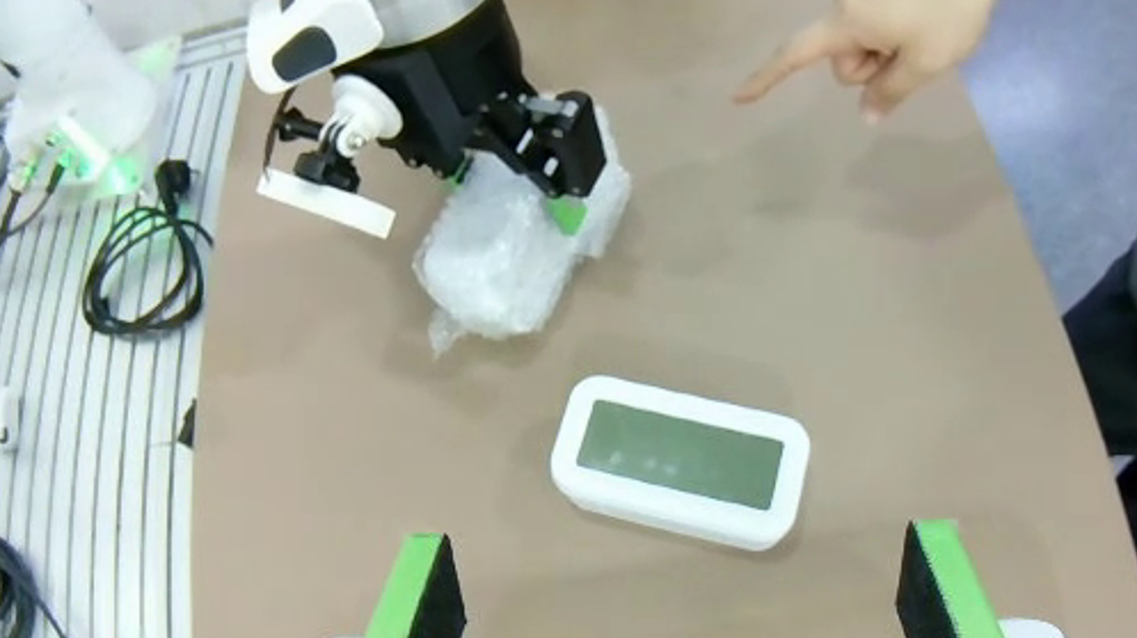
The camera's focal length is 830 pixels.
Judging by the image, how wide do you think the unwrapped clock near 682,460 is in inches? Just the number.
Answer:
2.9
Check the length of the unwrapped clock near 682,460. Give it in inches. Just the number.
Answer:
5.3
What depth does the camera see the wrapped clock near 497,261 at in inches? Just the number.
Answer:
18.4
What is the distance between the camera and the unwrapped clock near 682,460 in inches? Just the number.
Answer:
17.5
